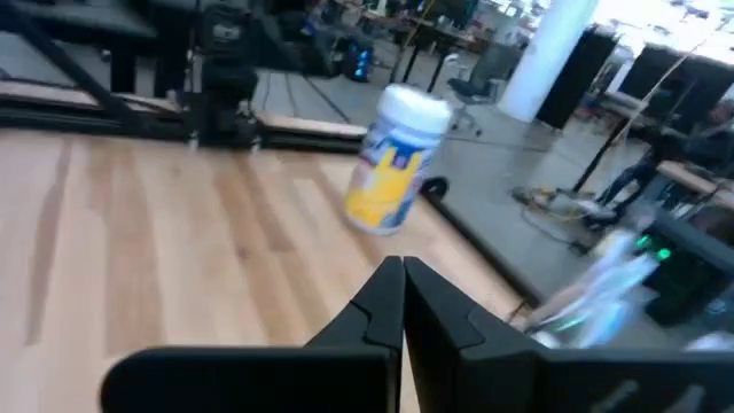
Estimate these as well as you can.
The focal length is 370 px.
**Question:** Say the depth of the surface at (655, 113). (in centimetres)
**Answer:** Depth: 293.7 centimetres.

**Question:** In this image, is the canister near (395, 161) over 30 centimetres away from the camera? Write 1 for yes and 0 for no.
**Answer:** 1

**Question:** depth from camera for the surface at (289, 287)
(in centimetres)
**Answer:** It's roughly 44.3 centimetres from the lens.

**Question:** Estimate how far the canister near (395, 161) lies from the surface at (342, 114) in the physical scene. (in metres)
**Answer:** approx 3.416 metres

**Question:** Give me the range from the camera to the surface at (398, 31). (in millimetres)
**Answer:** I'd say 5263 millimetres.

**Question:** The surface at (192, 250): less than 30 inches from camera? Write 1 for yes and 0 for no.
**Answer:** 1

